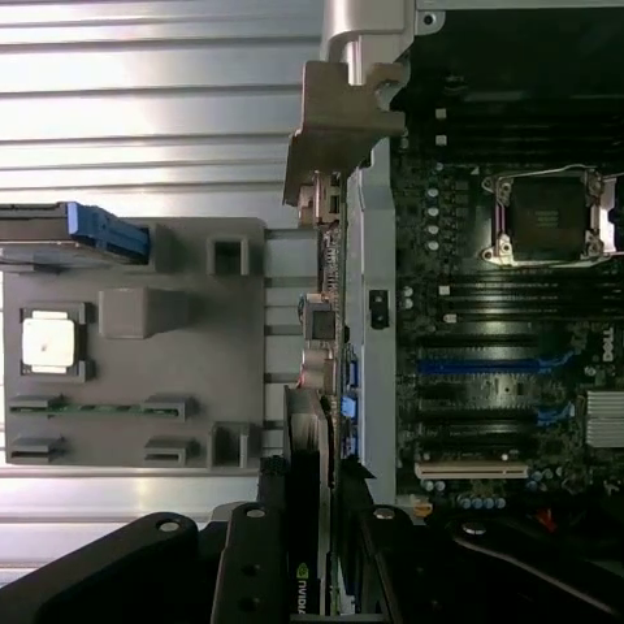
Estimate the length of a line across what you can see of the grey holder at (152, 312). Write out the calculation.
True size ≈ 21.7 cm
Edges: (5, 345), (264, 345)
Size in the image = 264 - 5 = 259 px
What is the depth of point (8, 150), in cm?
43.2
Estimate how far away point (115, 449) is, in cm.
42.7
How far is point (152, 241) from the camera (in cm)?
38.5
